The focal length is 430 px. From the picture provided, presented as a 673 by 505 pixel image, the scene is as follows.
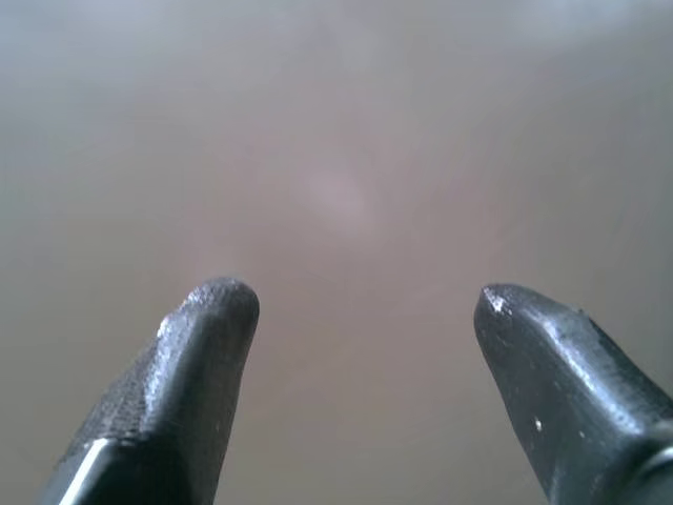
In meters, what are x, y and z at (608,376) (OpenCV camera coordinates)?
(0.039, 0.018, 0.062)

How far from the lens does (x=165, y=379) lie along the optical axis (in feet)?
0.21

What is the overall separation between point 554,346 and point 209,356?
5.6 cm

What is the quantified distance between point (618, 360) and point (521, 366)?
0.02m

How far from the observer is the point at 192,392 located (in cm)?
6.4

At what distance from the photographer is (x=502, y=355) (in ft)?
0.29

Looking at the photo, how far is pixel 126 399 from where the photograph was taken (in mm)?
60

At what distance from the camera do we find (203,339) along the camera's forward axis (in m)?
0.07

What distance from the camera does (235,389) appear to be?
0.277 feet

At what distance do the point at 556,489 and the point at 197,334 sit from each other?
0.07 m

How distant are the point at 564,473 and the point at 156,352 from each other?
67 mm

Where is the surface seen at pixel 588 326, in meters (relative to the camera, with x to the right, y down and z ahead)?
(0.041, 0.012, 0.071)

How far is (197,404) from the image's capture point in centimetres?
6.4

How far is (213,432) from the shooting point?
0.07 meters

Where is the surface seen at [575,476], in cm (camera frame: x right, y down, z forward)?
(3.5, 3.3, 6.3)

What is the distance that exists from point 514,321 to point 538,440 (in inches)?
0.83

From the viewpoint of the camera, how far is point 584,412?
6.1cm
